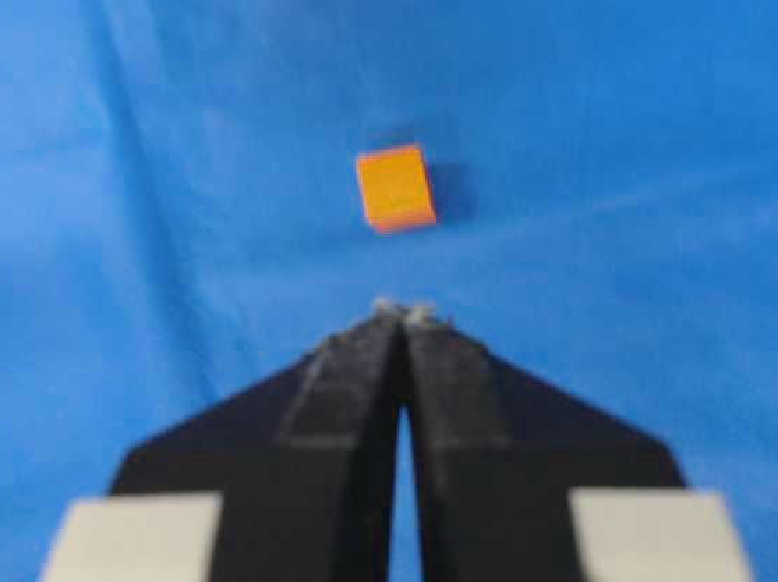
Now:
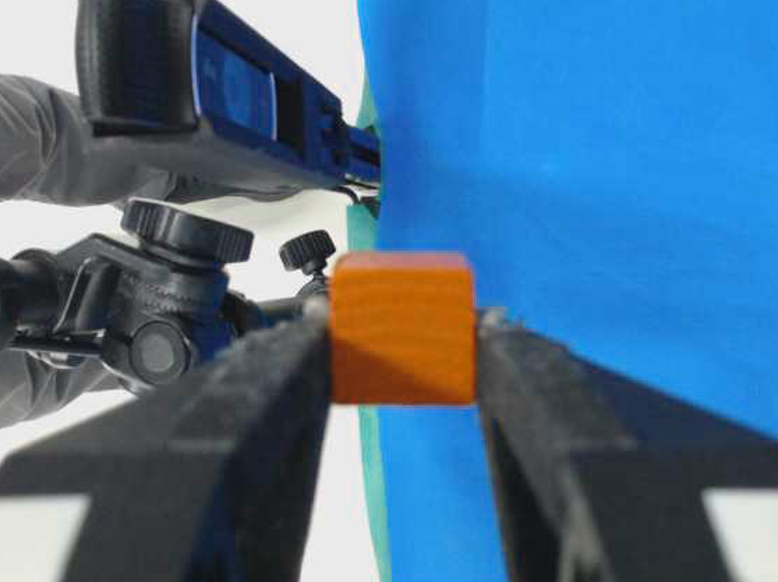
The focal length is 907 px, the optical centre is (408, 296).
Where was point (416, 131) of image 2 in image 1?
out of view
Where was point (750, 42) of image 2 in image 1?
out of view
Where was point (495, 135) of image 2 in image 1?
out of view
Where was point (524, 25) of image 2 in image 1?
out of view
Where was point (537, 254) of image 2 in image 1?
out of view
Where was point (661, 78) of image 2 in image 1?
out of view
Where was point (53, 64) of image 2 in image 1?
out of view
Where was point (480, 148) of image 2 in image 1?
out of view
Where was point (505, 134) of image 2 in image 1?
out of view
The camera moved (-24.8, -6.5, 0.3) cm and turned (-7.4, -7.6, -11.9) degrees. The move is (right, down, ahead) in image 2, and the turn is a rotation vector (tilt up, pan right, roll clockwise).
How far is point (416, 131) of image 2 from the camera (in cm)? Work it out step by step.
Match in image 1: out of view, so can't triangulate
Depth ≈ 41.0 cm
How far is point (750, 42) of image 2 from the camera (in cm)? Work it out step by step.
Match in image 1: out of view, so can't triangulate
Depth ≈ 38.9 cm
